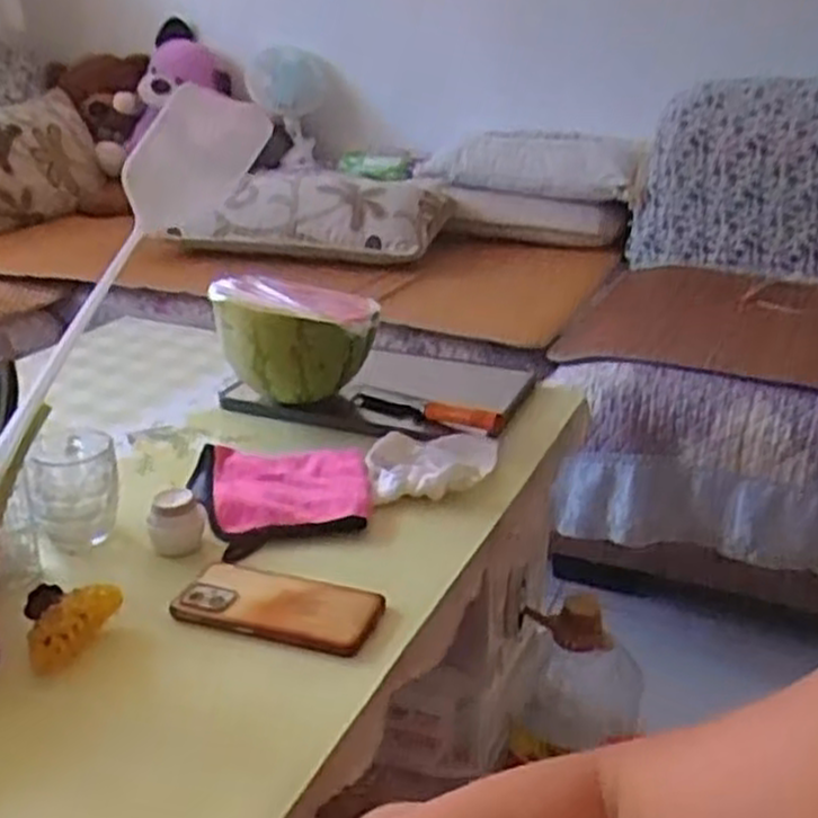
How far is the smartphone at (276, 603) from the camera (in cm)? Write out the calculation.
Opposite edges: (185, 587), (374, 629)
True size across the line of sight ≈ 15.9 cm
Apparent size = √((374 − 185)² + (629 − 587)²) = 194 px
Focal length ≈ 900 px
Depth = focal length × true size / apparent size = 900 × 15.9 / 194 = 73.8 cm
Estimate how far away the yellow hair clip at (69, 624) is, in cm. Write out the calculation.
Opposite edges: (31, 668), (119, 588)
True size across the line of sight ≈ 9.2 cm
Apparent size = √((119 − 31)² + (668 − 588)²) = 119 px
Depth = focal length × true size / apparent size = 900 × 9.2 / 119 = 69.6 cm
